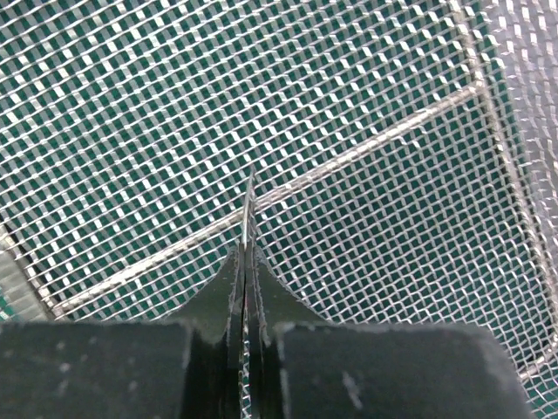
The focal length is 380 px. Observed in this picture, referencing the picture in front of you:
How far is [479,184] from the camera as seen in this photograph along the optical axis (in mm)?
184

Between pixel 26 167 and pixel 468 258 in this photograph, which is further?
pixel 468 258

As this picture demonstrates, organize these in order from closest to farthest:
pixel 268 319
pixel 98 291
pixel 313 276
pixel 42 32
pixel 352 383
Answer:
1. pixel 352 383
2. pixel 268 319
3. pixel 42 32
4. pixel 98 291
5. pixel 313 276

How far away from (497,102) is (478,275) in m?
0.082

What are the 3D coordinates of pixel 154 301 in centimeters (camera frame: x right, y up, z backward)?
(-5.5, -4.1, -16.3)

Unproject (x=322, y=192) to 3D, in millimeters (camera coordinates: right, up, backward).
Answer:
(19, 7, -168)

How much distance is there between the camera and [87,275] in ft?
0.506

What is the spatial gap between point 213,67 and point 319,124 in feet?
0.163

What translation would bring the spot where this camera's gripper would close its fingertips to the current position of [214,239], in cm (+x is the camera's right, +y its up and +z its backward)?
(-1.5, 0.4, -1.4)

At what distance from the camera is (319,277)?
0.176 m

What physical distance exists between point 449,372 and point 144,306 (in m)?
0.152

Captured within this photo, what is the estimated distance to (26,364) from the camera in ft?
0.098

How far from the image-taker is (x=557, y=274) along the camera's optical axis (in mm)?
203

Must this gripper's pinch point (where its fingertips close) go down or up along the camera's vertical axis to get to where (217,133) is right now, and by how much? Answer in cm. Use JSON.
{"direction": "up", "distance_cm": 4.9}

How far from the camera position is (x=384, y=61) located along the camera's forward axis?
0.162m

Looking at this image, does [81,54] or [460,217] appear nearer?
[81,54]

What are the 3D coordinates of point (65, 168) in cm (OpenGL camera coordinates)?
(-8.6, 1.7, -14.5)

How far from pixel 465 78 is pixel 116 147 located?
15.2 cm

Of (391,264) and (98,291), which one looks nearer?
(98,291)

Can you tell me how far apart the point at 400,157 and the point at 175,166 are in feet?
0.326

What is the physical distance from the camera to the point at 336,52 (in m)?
0.158

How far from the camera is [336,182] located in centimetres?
16.8

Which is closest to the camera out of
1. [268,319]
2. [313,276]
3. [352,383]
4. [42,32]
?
[352,383]

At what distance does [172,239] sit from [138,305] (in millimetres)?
34

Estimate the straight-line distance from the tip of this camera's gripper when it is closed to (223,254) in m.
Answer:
0.020

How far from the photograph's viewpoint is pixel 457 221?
185mm

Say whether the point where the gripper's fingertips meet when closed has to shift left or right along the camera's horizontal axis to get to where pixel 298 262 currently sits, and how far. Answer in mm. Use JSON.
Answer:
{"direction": "right", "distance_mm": 22}
